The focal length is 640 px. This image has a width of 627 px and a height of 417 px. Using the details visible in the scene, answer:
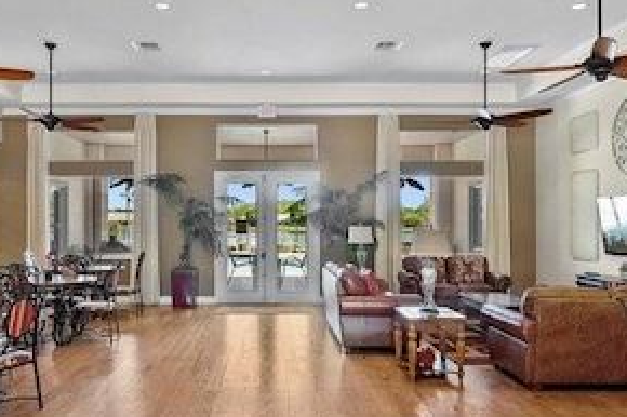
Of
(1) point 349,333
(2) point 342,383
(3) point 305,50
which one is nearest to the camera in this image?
(2) point 342,383

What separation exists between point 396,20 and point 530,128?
5.33 metres

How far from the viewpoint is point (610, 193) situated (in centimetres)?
913

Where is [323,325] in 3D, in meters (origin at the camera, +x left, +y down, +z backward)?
(-0.11, 1.65, -9.03)

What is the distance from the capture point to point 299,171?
38.1 feet

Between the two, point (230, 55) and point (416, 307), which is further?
point (230, 55)

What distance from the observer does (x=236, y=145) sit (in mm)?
11792

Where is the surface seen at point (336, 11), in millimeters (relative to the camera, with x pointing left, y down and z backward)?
(-228, -2144, -7043)

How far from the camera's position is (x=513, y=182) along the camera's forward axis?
1175cm

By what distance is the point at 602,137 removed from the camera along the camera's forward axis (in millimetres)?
9371

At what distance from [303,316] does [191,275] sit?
2267mm

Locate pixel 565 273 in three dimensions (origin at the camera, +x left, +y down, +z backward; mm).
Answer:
(-3973, 1038, -10545)

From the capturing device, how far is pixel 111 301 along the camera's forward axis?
8040 millimetres

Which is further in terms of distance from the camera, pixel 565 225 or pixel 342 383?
pixel 565 225

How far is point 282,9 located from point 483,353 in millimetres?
4203

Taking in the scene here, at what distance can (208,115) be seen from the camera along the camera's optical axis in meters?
11.4

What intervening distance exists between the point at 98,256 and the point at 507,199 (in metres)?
7.39

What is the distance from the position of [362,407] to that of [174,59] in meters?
5.85

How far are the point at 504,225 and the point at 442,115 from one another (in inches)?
87.4

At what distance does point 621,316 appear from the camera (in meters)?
5.61

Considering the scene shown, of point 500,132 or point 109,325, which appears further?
point 500,132

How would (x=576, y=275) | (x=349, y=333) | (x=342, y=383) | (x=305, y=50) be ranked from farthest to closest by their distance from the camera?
(x=576, y=275)
(x=305, y=50)
(x=349, y=333)
(x=342, y=383)

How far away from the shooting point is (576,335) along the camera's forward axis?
561cm
